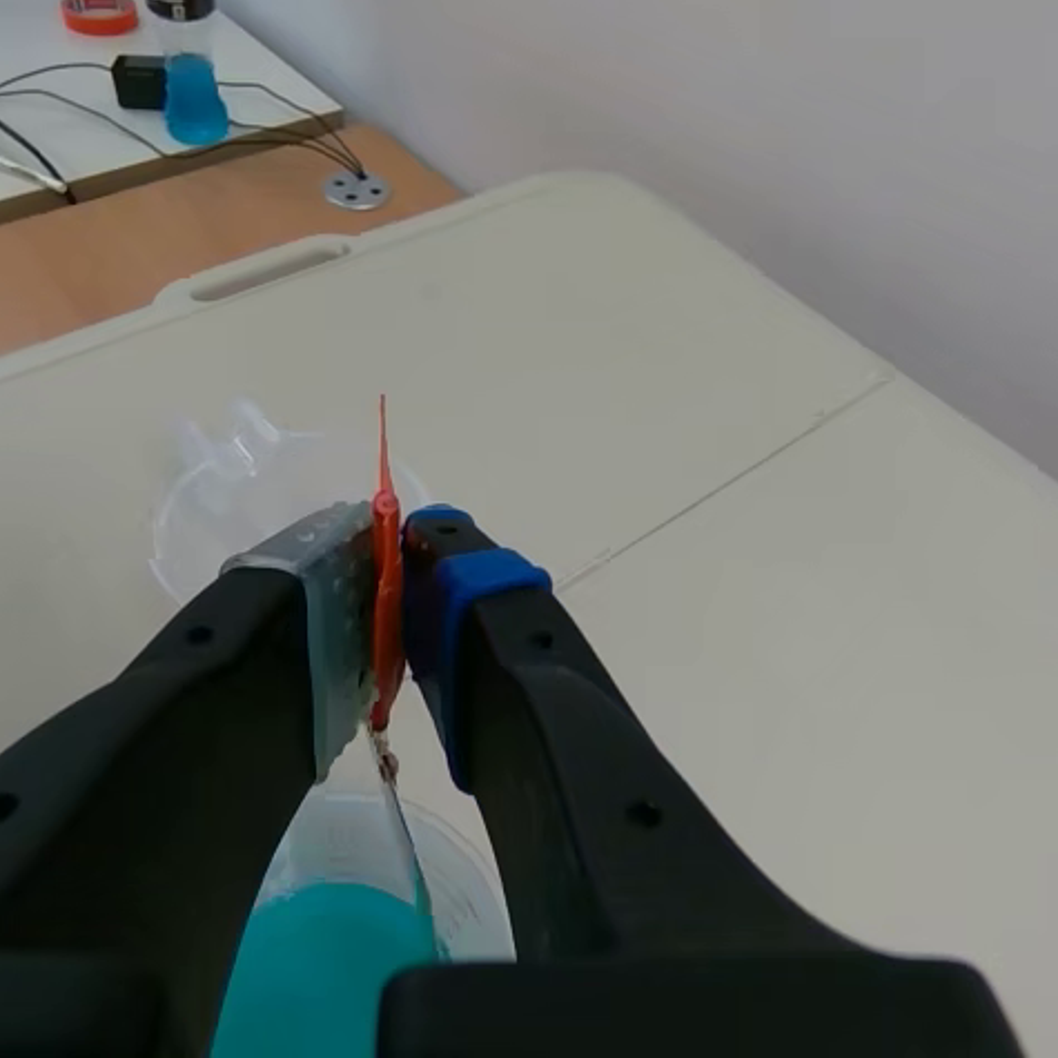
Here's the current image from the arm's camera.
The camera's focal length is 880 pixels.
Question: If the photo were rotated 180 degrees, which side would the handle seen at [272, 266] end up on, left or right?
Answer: right

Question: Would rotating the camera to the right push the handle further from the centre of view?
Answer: yes

